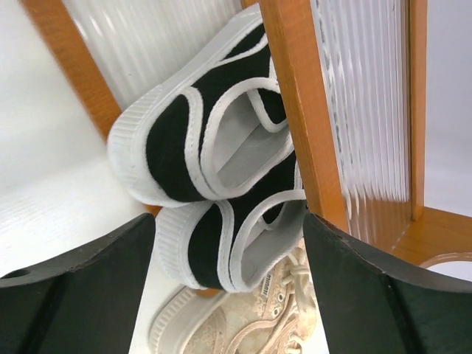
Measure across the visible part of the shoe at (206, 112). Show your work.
Real span ≈ 9.2 cm
Opposite edges: (174, 75), (261, 177)
Span in the image = √((261 - 174)² + (177 - 75)²) = 134 px
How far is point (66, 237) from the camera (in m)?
0.213
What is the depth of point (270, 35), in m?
0.108
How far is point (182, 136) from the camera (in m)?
0.158
